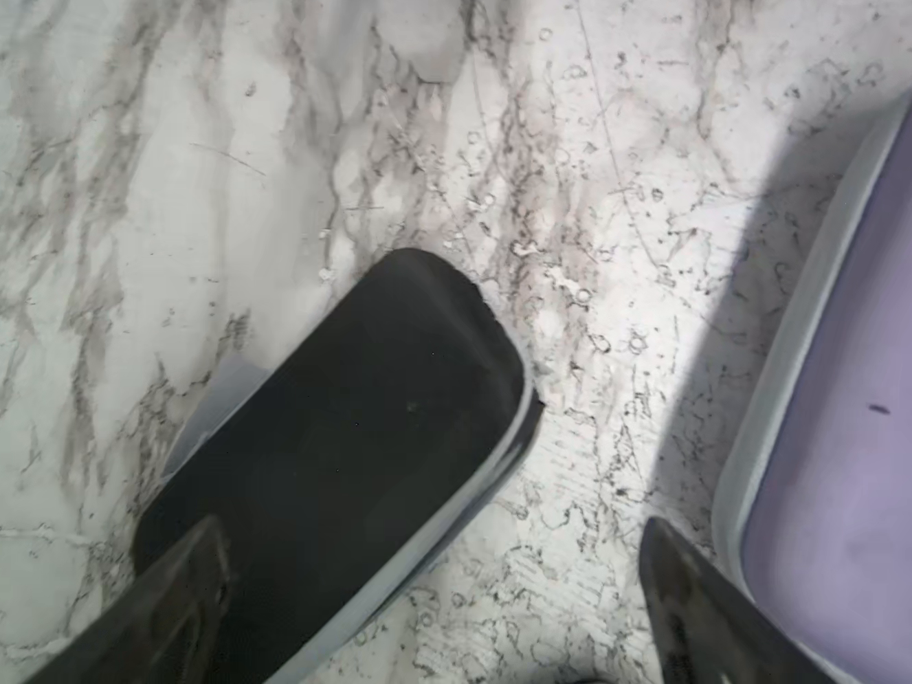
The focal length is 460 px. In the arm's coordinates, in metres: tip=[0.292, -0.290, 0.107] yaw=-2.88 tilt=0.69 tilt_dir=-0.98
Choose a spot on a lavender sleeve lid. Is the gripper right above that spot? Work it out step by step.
Lavender sleeve lid: at (903, 542)
Going straight down, the gripper lands at: (467, 476)
Error right in the picture ~ 0.110 m
Error up in the picture ~ -0.007 m
Picture right, in the arm's axes = (cos(yaw), sin(yaw)) = (cos(-2.88), sin(-2.88)) = (-0.966, -0.259)
Picture up, in the arm's axes = (-sin(yaw), cos(yaw)) = (0.259, -0.966)
Move = error right * picture right + error up * picture up = 0.110 * (-0.966, -0.259) + (-0.007) * (0.259, -0.966) = (-0.108, -0.022) m
Goal = tip + move = (0.292, -0.290) + (-0.108, -0.022) = (0.184, -0.312) m
Distance to move = sqrt((-0.108)**2 + (-0.022)**2) = 0.110 m
Lined up (within 0.02 m)? 0.110 >= 0.02, so no
